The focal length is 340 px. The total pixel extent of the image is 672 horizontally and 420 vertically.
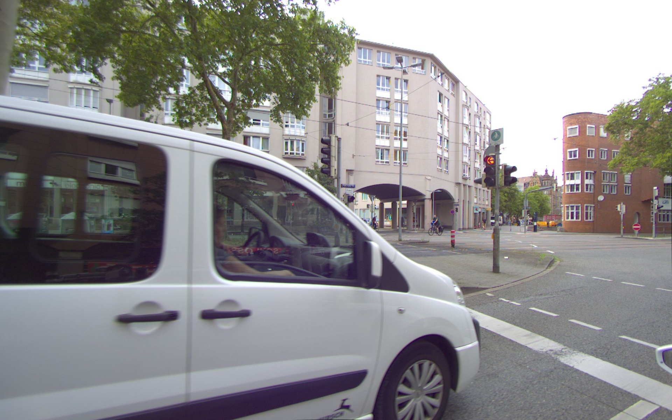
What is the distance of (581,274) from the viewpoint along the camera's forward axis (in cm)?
871

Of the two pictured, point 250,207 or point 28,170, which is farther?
point 250,207

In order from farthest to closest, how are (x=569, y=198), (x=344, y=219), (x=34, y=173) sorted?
(x=569, y=198) > (x=344, y=219) > (x=34, y=173)

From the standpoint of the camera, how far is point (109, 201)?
5.07 feet

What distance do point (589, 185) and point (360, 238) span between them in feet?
210

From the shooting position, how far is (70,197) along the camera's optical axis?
1.39 meters

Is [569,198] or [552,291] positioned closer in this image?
[552,291]

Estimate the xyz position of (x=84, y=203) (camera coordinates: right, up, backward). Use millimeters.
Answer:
(-1060, 36, -1437)

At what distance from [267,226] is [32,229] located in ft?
7.40

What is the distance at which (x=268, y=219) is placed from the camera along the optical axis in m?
3.43

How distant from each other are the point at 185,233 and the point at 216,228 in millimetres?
177

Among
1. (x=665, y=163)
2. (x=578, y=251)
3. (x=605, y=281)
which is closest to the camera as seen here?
(x=605, y=281)

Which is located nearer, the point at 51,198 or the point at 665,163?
the point at 51,198

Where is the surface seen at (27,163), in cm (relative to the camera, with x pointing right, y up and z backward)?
(-116, 18, -129)

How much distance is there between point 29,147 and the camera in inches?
52.8

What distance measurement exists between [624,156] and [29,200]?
48929 mm

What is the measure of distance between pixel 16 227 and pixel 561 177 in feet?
212

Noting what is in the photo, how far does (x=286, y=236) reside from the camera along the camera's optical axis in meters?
3.52

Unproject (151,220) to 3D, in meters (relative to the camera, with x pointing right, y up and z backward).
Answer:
(-0.77, -0.03, -1.42)

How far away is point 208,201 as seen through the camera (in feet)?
5.35

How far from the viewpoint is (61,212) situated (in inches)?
56.3

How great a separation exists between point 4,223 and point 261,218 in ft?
7.34

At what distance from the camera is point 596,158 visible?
53276 millimetres
